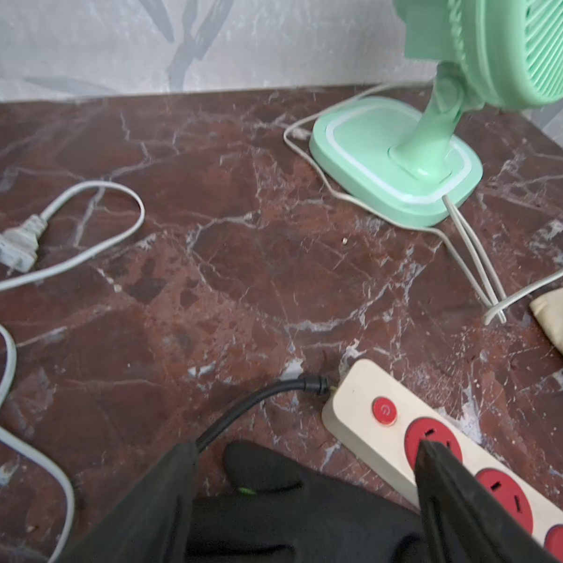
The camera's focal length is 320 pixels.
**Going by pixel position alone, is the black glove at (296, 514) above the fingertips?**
No.

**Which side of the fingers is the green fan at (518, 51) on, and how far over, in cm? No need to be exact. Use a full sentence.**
The left/right gap between the gripper fingers and the green fan at (518, 51) measures 14 cm to the right.

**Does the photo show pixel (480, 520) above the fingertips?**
No.

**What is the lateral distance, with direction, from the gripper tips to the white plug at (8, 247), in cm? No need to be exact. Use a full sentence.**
The left/right gap between the gripper fingers and the white plug at (8, 247) measures 21 cm to the left.

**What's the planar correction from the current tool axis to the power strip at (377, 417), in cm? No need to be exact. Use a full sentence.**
In the gripper's frame, pointing the fingers straight at the power strip at (377, 417) calls for a shift of 5 cm to the right and 7 cm down.

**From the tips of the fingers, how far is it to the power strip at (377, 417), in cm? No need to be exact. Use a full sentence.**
Distance from the claw tips to the power strip at (377, 417) is estimated at 12 cm.

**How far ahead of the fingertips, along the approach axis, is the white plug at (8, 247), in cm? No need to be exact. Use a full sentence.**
Along the gripper's pointing direction, the white plug at (8, 247) lies ahead of the fingertips by 15 cm.

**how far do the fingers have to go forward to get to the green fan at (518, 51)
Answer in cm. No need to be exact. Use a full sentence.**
Only counting the approach direction, the green fan at (518, 51) is forward of the fingertip plane by 18 cm.

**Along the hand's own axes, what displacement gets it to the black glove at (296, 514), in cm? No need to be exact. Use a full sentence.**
To touch the black glove at (296, 514), the robot must shift its gripper 1 cm to the left, 10 cm down and 4 cm forward.

